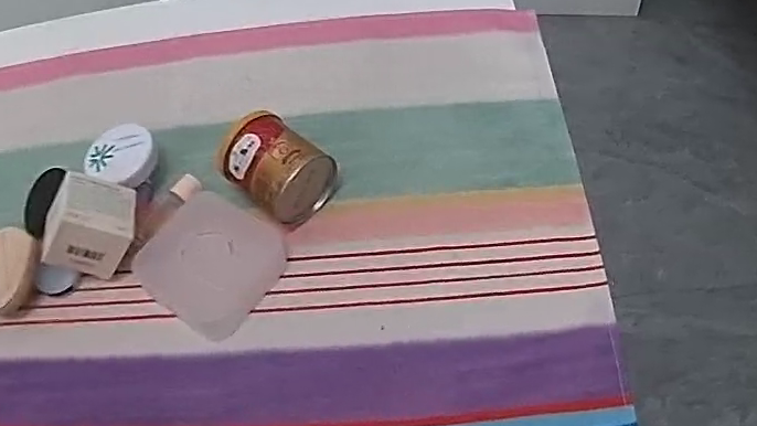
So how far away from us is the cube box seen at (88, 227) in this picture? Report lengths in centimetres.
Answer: The cube box seen at (88, 227) sits 41.1 centimetres from the camera.
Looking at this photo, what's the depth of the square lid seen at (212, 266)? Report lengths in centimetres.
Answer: The z-distance from the camera to the square lid seen at (212, 266) is 45.0 centimetres.
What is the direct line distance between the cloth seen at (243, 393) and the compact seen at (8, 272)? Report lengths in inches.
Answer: A string stretched from the cloth seen at (243, 393) to the compact seen at (8, 272) would measure 7.8 inches.
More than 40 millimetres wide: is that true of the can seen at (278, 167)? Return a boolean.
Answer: True
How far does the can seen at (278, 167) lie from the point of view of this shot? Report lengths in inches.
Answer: Looking through the camera, the can seen at (278, 167) is about 17.1 inches away.
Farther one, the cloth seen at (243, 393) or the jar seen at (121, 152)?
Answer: Comparing how far the cloth seen at (243, 393) and the jar seen at (121, 152) are from the camera, the farther is the jar.
